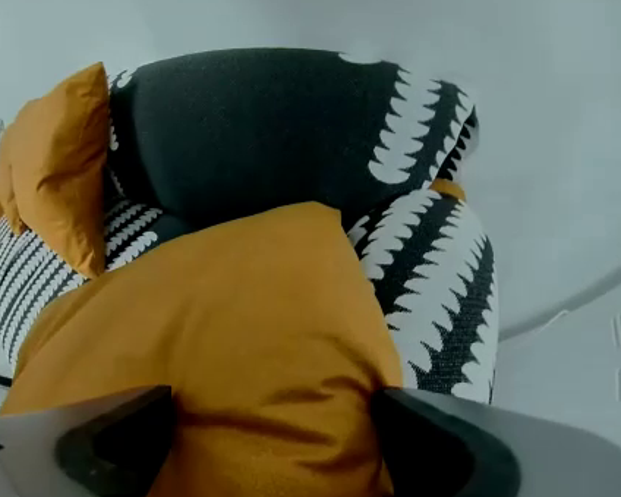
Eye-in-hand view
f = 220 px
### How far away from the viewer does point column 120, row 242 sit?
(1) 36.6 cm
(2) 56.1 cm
(1) 36.6 cm

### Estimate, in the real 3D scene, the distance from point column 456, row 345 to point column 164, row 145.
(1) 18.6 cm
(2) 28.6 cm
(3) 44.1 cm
(3) 44.1 cm

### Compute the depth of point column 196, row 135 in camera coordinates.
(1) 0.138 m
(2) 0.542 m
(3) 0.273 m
(3) 0.273 m

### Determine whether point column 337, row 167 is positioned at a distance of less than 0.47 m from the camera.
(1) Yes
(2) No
(1) Yes

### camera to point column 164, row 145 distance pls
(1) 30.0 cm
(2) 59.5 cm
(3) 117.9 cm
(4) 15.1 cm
(1) 30.0 cm

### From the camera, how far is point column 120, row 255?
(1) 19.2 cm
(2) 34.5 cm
(2) 34.5 cm

